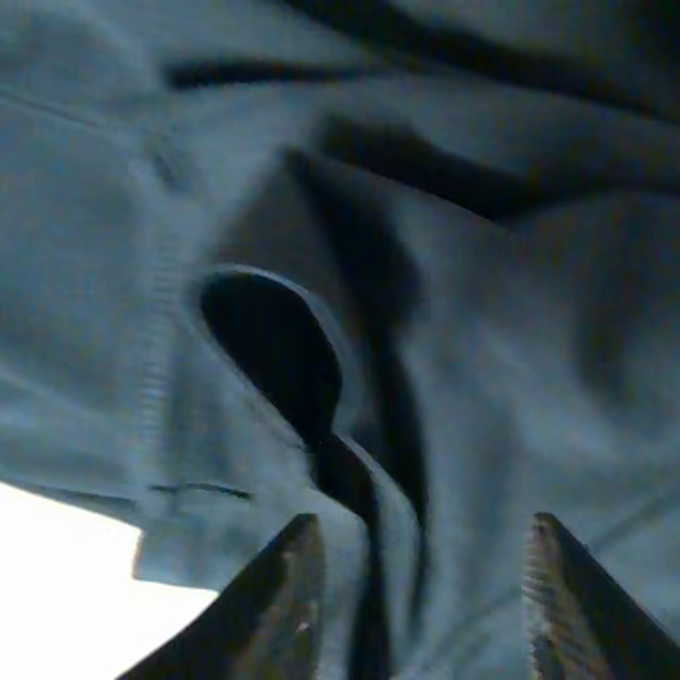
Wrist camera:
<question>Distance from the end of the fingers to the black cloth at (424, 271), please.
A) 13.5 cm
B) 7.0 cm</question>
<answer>B)</answer>
